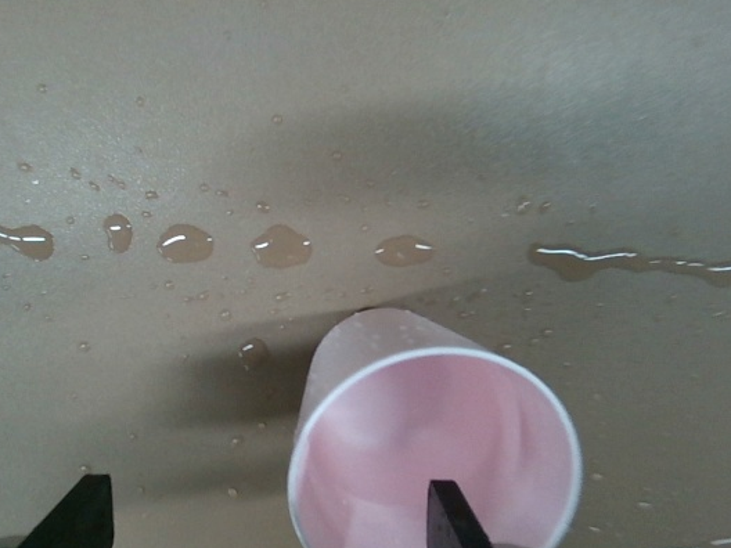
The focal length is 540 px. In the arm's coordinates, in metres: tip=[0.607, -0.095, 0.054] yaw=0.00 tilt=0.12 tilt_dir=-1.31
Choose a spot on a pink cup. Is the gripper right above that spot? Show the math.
Pink cup: pixel (409, 404)
Going straight down, the gripper lands at: (275, 426)
Error right in the image ≈ 0.055 m
Error up in the image ≈ 0.009 m
Image right, in the arm's axes = (cos(yaw), sin(yaw)) = (cos(0.00), sin(0.00)) = (1.000, 0.000)
Image up, in the arm's axes = (-sin(yaw), cos(yaw)) = (0.000, 1.000)
Move = error right × image right + error up × image up = 0.055 × (1.000, 0.000) + 0.009 × (0.000, 1.000) = (0.055, 0.009) m
Target = tip + move = (0.607, -0.095) + (0.055, 0.009) = (0.662, -0.086) m
Length of the move = √(0.055² + 0.009²) = 0.056 m
Lined up (within 0.02 m)? 0.056 ≥ 0.02, so no
